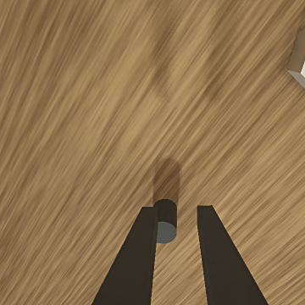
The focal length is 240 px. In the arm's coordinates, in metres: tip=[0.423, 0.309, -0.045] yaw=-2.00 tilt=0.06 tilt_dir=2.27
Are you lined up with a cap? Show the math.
Cap: at (166, 220)
Spot straight below the gripper: (178, 175)
Gap right in the picture: about -0.006 m
Gap up in the picture: about -0.017 m
Picture right, in the arm's axes = (cos(yaw), sin(yaw)) = (cos(-2.00), sin(-2.00)) = (-0.416, -0.909)
Picture up, in the arm's axes = (-sin(yaw), cos(yaw)) = (0.909, -0.416)
Move = gap right * picture right + gap up * picture up = -0.006 * (-0.416, -0.909) + (-0.017) * (0.909, -0.416) = (-0.013, 0.013) m
New position = tip + move = (0.423, 0.309) + (-0.013, 0.013) = (0.410, 0.322) m
Distance to move = sqrt((-0.013)^2 + 0.013^2) = 0.018 m
Lined up (within 0.02 m)? 0.018 < 0.02, so yes
